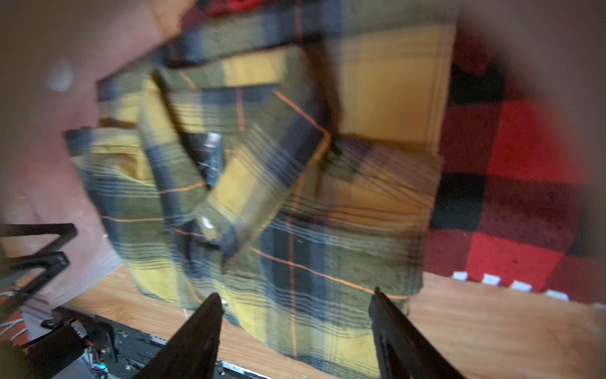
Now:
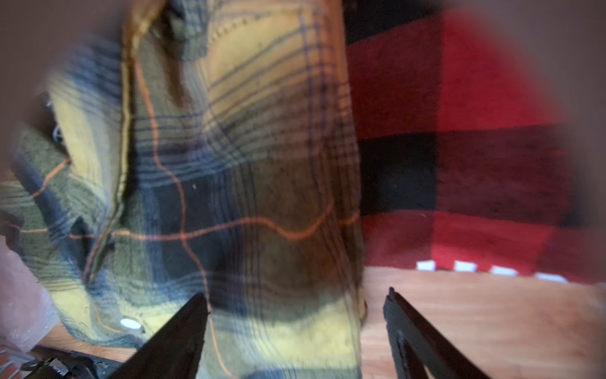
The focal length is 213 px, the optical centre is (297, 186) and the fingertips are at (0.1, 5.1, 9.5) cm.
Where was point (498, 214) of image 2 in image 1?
[523, 240]
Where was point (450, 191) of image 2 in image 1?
[490, 218]
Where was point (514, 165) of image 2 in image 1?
[539, 205]
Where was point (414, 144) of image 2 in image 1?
[468, 182]
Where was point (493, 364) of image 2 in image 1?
[503, 371]
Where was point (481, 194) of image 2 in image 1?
[513, 223]
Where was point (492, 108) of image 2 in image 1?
[528, 165]
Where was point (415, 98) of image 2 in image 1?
[473, 151]
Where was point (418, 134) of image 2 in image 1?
[472, 175]
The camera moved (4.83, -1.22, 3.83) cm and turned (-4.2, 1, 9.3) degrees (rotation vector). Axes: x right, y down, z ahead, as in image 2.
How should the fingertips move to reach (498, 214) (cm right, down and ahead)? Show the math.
Same point in image 1: (523, 240)
Lens distortion: small, but non-square pixels can throw off triangulation
Depth by eye ≈ 8.9 cm
Right of the camera = (x − centre x) × depth / focal length = (498 − 297) × 8.9 / 213 = 8.4 cm
Down from the camera = (y − centre y) × depth / focal length = (214 − 186) × 8.9 / 213 = 1.2 cm
From the fingertips = (right, down, depth) − fingertips = (8.4, 1.2, 8.9) − (0.1, 5.1, 9.5) = (8.3, -3.9, -0.6) cm
Between the fingers? no
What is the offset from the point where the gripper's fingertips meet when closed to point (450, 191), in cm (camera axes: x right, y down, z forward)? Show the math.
Same point in image 1: (490, 218)
Lens distortion: small
Corrected for the turn = (490, 218) rotated by (4.2, -1, -9.3) degrees = (484, 171)
Shift in x = 484 − 450 = 34 px
Pixels from centre = 484 − 297 = 187 px
Depth = (focal length × move right − pixels from centre × move ahead) / shift = (213 × 4.83 − 187 × 3.83) / 34 = (1028.79 − 716.21) / 34 = 312.58 / 34 = 9.2 cm
Right of the camera = (x − centre x) × depth / focal length = (450 − 297) × 9.2 / 213 = 6.6 cm
Down from the camera = (y − centre y) × depth / focal length = (191 − 186) × 9.2 / 213 = 0.2 cm
From the fingertips = (right, down, depth) − fingertips = (6.6, 0.2, 9.2) − (0.1, 5.1, 9.5) = (6.5, -4.9, -0.3) cm
Between the fingers? no
